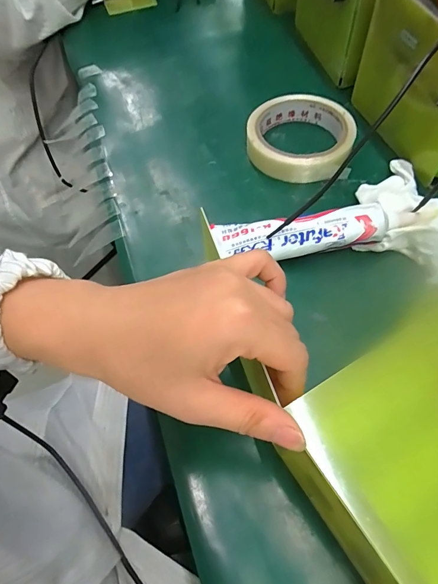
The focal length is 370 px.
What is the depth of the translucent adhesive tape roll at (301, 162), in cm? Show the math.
Edge pixels: (246, 137), (356, 137)
Physical size ≈ 10.6 cm
Apparent size = 356 − 246 = 110 px
Distance from the camera = focal length × physical size ÷ apparent size = 370 × 10.6 ÷ 110 = 35.7 cm
